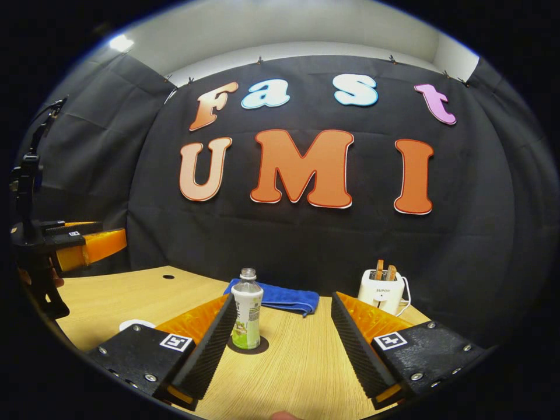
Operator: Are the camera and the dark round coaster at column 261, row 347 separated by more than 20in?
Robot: Nope.
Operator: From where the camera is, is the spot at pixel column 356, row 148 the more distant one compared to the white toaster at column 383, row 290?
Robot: Yep.
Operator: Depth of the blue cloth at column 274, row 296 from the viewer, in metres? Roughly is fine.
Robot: Roughly 0.55m from the viewpoint.
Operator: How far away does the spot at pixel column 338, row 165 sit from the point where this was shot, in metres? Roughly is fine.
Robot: Roughly 0.59m from the viewpoint.
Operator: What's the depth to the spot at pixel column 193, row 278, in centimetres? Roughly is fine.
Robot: It's 67cm away.
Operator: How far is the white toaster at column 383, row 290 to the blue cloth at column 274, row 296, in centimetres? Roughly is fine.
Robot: Somewhere around 35cm.
